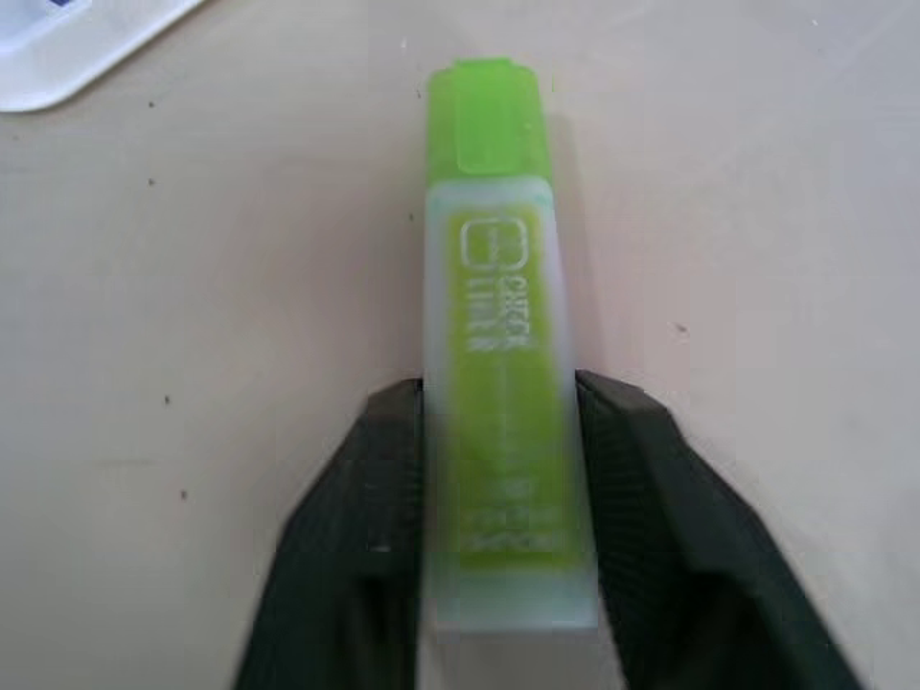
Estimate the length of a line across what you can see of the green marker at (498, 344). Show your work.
Physical span ~ 2.3 cm
Edges: (426, 348), (568, 342)
Apparent span = sqrt((568 - 426)**2 + (348 - 342)**2) = 142 px
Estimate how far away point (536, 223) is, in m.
0.098
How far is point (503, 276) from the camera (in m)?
0.094
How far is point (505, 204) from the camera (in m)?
0.098
